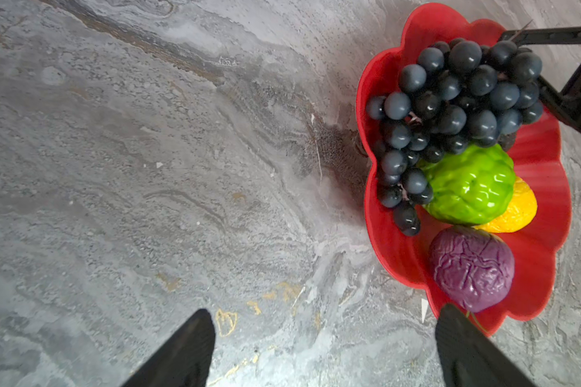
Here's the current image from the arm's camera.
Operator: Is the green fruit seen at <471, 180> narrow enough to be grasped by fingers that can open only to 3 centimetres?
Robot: No.
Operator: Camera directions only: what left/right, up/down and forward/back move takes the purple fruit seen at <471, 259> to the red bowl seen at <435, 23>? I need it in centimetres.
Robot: 0.9 to the left, 16.9 up, 3.9 forward
